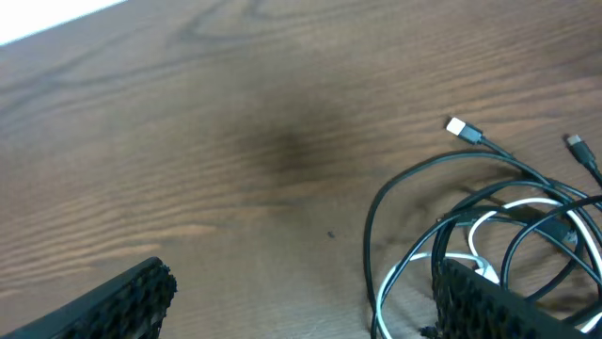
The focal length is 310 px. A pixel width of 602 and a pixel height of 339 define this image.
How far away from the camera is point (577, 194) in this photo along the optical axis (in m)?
0.258

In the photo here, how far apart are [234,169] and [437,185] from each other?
7.79 inches

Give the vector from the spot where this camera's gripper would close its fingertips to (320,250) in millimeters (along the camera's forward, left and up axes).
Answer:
(183, -16, -40)

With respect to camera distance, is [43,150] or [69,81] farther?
[69,81]

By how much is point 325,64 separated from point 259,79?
0.076m

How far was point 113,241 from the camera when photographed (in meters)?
0.311

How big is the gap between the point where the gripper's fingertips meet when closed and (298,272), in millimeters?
189

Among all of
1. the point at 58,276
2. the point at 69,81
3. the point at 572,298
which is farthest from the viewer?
the point at 69,81

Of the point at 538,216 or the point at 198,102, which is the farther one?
the point at 198,102

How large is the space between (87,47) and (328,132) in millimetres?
345

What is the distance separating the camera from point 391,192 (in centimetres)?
28.4

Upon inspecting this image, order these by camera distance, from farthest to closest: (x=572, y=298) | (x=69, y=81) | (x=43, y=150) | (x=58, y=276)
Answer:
(x=69, y=81) > (x=43, y=150) > (x=58, y=276) > (x=572, y=298)

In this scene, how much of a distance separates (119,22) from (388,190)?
40.8cm

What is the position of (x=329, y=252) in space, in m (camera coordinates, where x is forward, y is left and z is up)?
(0.276, -0.024, -0.075)

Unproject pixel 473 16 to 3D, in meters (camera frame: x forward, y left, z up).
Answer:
(0.326, -0.183, 0.165)

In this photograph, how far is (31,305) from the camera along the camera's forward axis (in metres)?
0.303

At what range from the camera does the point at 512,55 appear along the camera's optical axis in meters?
0.306

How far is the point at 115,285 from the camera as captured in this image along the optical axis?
7.3 centimetres

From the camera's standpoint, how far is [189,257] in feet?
0.964

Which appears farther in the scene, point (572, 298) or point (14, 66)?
point (14, 66)

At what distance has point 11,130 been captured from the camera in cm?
37.6

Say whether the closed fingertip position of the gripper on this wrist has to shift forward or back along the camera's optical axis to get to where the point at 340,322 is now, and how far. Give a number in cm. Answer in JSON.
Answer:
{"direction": "forward", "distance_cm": 16.3}

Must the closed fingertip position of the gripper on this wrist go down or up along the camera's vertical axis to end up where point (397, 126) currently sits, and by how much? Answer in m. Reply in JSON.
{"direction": "up", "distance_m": 0.077}

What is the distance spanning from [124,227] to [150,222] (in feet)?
0.094

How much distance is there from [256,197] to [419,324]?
0.594 ft

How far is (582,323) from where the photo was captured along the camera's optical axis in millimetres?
229

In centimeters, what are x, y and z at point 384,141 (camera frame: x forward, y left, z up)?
(30.0, -7.9, 2.8)
